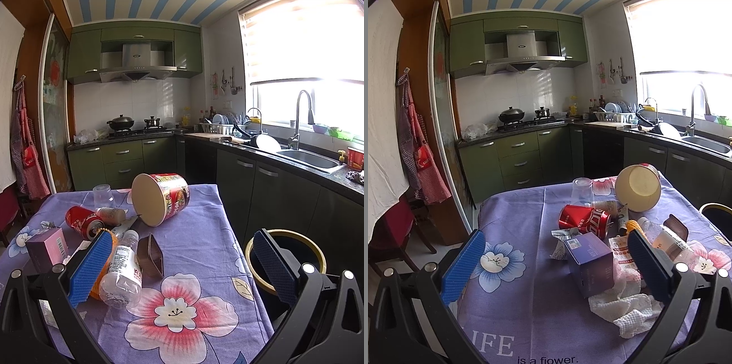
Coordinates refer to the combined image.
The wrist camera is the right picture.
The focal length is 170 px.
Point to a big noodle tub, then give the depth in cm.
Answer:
(639, 187), 40.9 cm

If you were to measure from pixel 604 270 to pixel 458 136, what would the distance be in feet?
6.657

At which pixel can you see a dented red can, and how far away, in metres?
(583,221), 0.359 metres

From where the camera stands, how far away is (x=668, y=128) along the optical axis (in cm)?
101.4

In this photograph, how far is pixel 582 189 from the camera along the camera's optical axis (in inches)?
19.16

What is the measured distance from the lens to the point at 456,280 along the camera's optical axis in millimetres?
70

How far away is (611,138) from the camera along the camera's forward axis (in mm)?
1328

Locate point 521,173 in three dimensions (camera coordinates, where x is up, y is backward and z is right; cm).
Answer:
(9.7, -194.1, -31.9)

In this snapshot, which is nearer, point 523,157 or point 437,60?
point 437,60

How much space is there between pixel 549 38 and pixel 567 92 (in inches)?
34.81

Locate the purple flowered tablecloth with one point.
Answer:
(515, 213)

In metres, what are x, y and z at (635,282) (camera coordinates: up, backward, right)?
(-0.156, -0.210, 0.131)

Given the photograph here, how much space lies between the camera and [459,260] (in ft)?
0.251

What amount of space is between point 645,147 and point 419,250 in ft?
7.149

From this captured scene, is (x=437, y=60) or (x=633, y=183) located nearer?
(x=633, y=183)

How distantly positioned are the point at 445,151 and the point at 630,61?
2003 millimetres

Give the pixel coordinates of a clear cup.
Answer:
[582,192]

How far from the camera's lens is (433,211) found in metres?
1.174

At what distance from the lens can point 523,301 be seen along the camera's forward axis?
244 mm

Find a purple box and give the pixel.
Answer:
(590,265)

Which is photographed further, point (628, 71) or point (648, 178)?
point (628, 71)

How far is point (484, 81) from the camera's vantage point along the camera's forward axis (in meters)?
1.836
